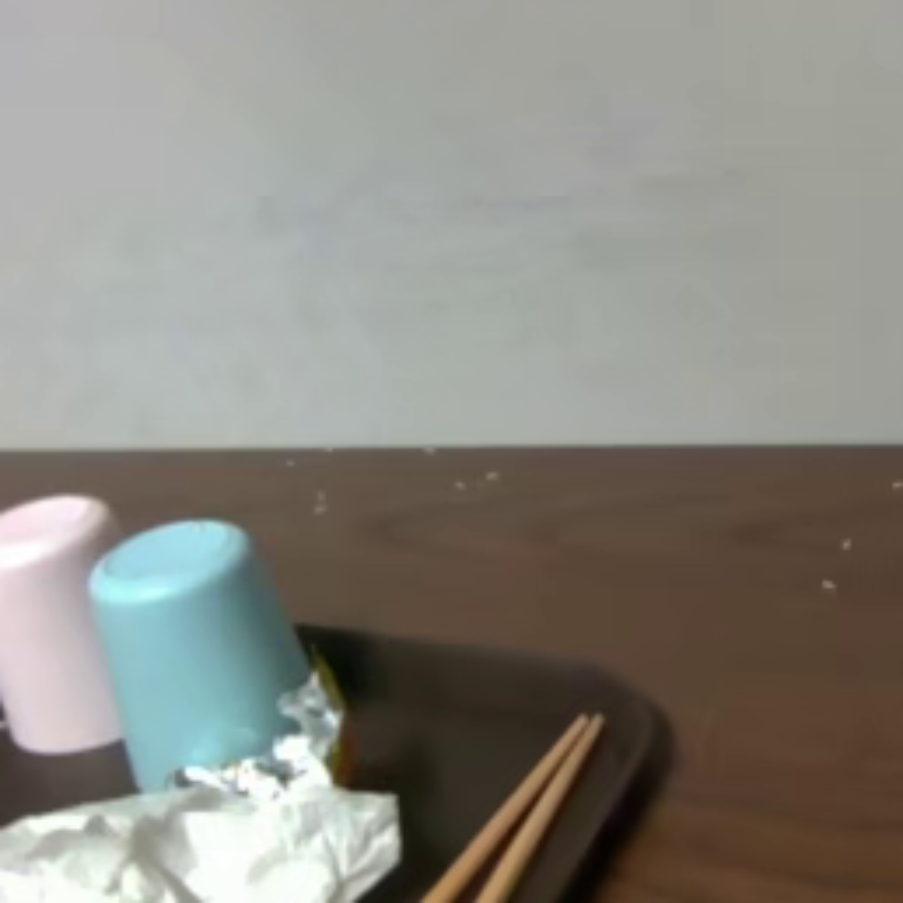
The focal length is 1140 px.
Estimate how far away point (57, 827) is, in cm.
31.1
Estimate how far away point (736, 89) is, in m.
0.534
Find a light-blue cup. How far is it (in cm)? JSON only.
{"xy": [197, 631], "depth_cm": 37.7}
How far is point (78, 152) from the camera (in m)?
0.651
